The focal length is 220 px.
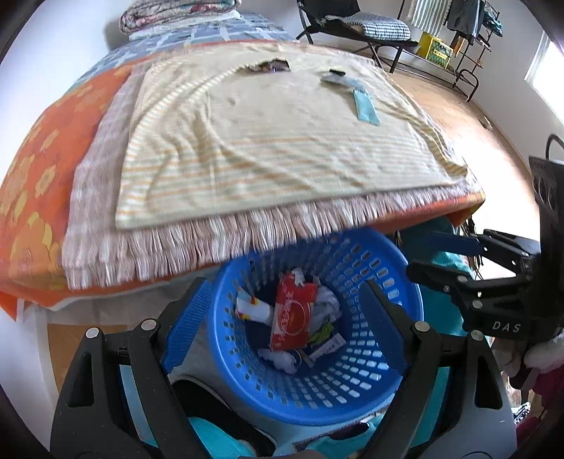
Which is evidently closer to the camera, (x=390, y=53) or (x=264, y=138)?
(x=264, y=138)

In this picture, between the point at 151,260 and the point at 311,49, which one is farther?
the point at 311,49

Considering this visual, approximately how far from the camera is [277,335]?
35.7 cm

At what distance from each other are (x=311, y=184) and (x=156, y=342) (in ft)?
0.60

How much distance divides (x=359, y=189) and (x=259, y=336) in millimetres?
313

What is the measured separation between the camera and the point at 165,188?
0.19 meters

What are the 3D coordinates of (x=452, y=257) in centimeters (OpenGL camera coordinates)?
(35.7, -7.3, -35.2)

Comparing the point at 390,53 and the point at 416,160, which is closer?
the point at 416,160

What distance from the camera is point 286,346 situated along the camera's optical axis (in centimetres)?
36.0

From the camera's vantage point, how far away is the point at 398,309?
0.262 ft

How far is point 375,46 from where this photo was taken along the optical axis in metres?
1.36

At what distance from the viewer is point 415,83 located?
134.5 cm

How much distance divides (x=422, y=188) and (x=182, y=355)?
30.3 cm

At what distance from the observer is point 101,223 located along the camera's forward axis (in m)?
0.17

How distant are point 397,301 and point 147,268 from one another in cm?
29.6

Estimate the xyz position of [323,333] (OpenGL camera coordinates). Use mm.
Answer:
(82, -221, -392)

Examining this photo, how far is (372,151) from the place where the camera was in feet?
0.83

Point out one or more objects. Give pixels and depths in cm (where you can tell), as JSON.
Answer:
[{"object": "blue perforated basket", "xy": [356, 381], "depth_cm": 22.4}, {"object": "striped blanket", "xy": [275, 141], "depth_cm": 23.4}, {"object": "black chair", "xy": [333, 8]}, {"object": "wooden floor", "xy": [469, 117]}, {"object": "dark wrapper", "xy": [266, 66], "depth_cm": 30.5}, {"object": "orange cover", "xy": [31, 184]}]
